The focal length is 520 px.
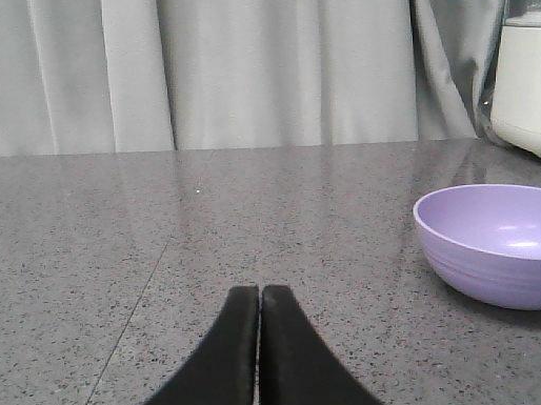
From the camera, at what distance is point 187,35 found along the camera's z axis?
2.590 feet

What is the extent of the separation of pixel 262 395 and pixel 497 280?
0.863ft

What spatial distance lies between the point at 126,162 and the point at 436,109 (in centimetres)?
47.7

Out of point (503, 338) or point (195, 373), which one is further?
point (503, 338)

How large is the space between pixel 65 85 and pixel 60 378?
588 millimetres

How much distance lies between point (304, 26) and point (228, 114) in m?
0.174

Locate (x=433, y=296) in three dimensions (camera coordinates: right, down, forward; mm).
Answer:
(118, 68, 388)

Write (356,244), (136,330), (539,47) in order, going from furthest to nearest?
(539,47)
(356,244)
(136,330)

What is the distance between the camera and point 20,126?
0.834m

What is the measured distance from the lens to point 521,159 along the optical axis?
2.296 feet

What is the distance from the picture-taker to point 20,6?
2.546 feet

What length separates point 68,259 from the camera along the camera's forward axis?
0.474 m

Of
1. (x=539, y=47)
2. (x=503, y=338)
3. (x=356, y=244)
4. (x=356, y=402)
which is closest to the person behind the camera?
(x=356, y=402)

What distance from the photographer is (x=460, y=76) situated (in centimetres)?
81.3

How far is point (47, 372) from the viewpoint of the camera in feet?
1.065

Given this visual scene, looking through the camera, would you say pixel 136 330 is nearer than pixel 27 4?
Yes

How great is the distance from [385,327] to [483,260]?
0.077 metres

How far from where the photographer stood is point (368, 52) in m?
0.783

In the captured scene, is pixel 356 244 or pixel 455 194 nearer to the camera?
pixel 455 194

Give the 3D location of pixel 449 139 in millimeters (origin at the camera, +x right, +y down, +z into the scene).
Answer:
(275, -97, 815)

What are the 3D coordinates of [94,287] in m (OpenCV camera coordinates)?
(-0.141, 0.068, 0.423)

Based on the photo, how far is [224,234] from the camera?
1.685 ft

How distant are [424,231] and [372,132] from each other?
48.2cm
